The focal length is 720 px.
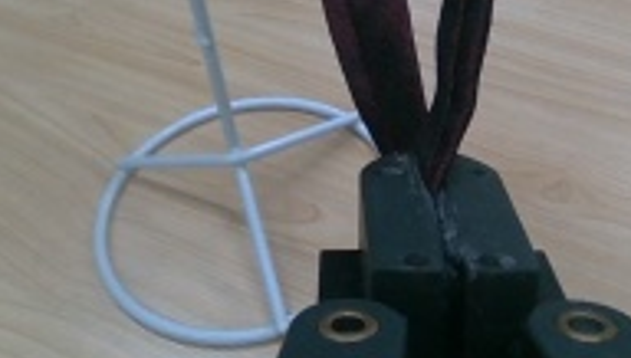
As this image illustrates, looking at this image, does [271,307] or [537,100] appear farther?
[537,100]

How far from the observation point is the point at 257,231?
288mm

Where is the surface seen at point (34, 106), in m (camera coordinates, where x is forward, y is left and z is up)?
(0.387, 0.147, 0.038)

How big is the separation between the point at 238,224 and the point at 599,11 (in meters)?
0.232

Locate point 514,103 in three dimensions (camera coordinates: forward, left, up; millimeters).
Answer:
(344, -98, 37)

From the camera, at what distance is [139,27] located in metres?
0.423

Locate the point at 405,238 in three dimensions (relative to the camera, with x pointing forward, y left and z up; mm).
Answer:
(88, -11, -7)

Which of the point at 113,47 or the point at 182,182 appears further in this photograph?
the point at 113,47

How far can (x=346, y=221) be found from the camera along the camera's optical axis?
307 mm

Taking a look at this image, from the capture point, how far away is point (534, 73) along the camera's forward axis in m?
0.356

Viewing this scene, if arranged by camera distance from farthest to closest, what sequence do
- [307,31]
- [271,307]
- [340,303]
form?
[307,31], [271,307], [340,303]

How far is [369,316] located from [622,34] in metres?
0.345

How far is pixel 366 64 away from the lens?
4.66 inches

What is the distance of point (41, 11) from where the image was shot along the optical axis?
44.8 cm

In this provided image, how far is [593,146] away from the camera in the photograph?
320mm

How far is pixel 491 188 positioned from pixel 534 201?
20.7 centimetres

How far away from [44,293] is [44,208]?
49 mm

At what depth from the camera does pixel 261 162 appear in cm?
33.8

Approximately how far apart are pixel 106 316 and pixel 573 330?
24.9 centimetres

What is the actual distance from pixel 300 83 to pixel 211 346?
0.152 m

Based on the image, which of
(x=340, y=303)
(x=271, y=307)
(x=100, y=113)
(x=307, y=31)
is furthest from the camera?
(x=307, y=31)

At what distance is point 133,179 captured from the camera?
342 mm

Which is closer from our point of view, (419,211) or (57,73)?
(419,211)
